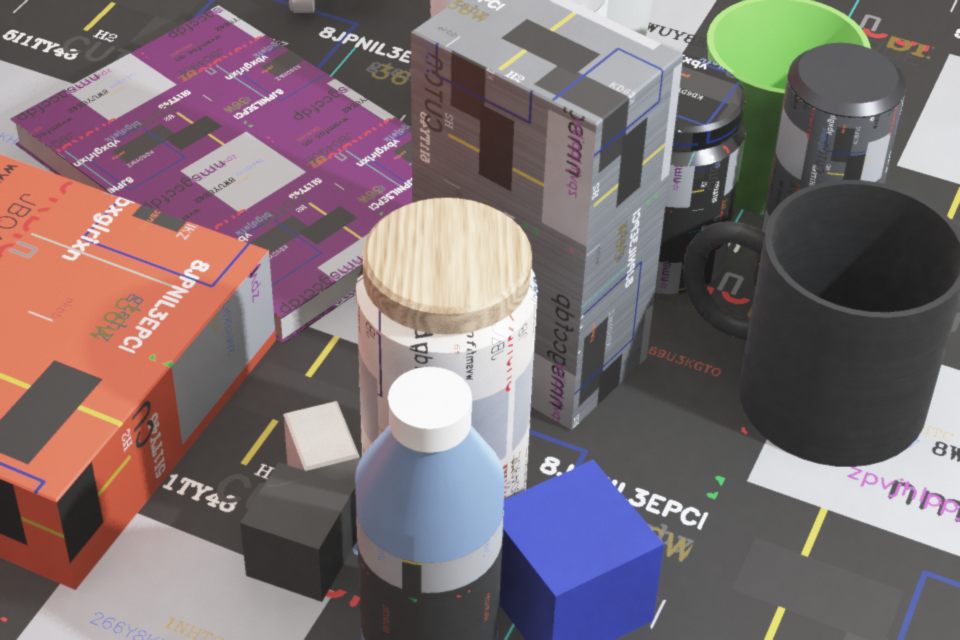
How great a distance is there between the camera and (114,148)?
0.976 metres

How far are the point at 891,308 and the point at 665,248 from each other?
0.111 metres

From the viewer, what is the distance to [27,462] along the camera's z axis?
2.519 ft

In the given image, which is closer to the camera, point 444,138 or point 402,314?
point 402,314

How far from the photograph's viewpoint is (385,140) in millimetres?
985

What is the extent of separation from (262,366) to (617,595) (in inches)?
8.85

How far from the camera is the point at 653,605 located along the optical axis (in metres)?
0.783

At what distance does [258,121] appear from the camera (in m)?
0.994

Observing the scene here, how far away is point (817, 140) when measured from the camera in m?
0.842

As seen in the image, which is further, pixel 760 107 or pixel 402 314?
pixel 760 107

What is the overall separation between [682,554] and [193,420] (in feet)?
0.746

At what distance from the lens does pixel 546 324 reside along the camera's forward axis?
83.3 cm

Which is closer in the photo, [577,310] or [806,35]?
[577,310]

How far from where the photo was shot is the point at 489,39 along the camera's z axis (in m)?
0.776

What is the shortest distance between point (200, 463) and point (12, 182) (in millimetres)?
167

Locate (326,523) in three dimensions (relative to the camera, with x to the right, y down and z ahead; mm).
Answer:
(-64, 85, 779)

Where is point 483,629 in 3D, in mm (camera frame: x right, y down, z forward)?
(1, 123, 746)
